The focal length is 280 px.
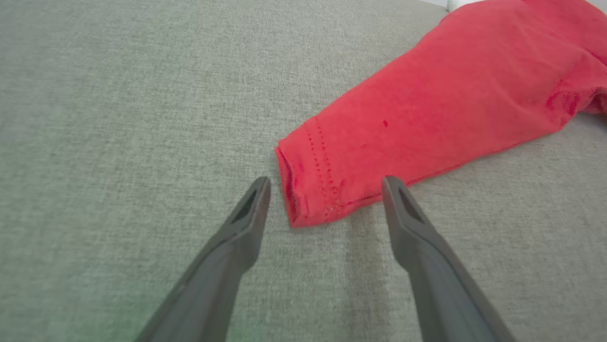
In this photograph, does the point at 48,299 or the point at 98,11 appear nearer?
the point at 48,299

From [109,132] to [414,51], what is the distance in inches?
5.88

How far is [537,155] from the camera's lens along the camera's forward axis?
0.154 meters

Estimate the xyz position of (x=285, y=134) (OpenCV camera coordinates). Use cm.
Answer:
(-0.8, -1.7, 12.9)

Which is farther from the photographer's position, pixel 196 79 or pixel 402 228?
pixel 196 79

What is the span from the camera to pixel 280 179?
0.116 m

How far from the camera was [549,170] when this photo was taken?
0.149 metres

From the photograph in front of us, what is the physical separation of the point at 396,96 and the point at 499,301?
0.313ft

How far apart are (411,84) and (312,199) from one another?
0.078m

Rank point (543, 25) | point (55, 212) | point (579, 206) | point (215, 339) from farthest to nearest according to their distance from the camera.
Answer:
1. point (543, 25)
2. point (579, 206)
3. point (55, 212)
4. point (215, 339)

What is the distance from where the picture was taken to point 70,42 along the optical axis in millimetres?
142

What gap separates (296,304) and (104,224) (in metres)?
0.069

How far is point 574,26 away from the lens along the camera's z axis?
207mm

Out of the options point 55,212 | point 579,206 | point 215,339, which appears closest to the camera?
point 215,339

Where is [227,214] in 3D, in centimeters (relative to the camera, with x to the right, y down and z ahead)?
(-2.8, 1.6, 10.5)

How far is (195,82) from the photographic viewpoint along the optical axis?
138 millimetres

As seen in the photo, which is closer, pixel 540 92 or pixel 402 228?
pixel 402 228

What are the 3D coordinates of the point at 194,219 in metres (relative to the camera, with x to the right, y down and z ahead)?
(-0.038, 0.017, 0.102)

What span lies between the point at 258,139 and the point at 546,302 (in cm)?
13.8

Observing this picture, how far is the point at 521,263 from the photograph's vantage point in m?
0.114

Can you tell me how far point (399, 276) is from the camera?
103mm

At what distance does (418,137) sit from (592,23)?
0.234m

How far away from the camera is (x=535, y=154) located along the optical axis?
0.505ft
